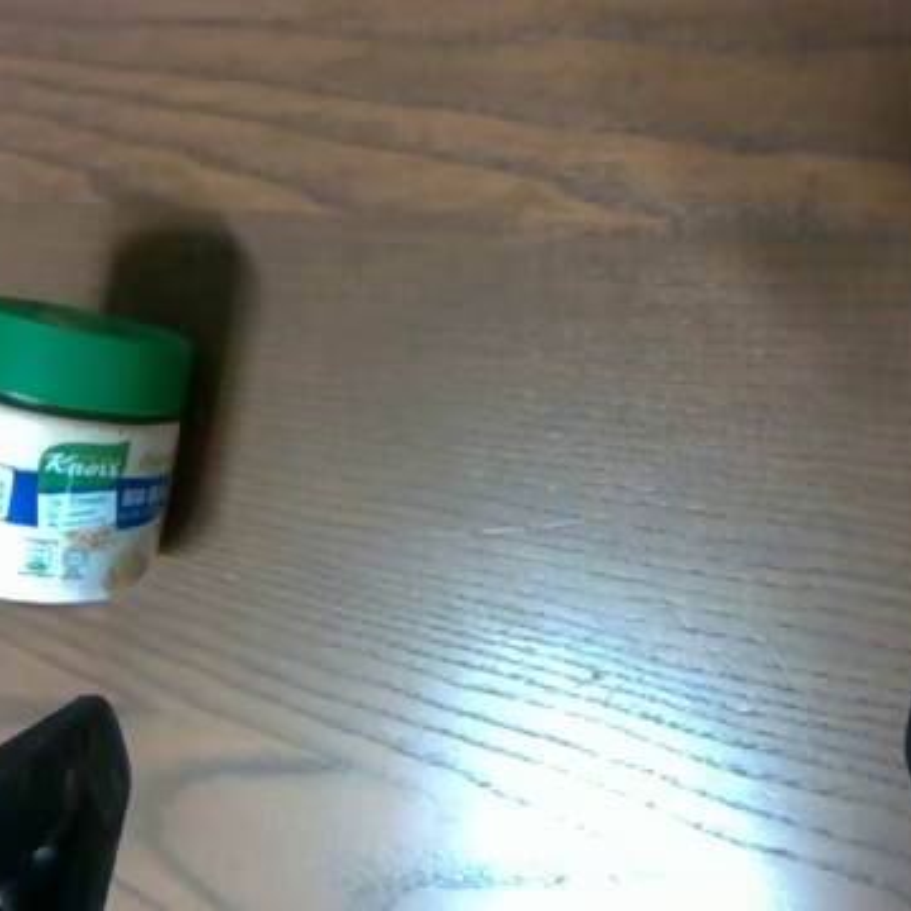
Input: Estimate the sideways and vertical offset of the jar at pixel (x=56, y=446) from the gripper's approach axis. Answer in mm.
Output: 125 mm to the left and 23 mm down
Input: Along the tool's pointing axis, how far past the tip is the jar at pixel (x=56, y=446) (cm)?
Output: 13.7 cm
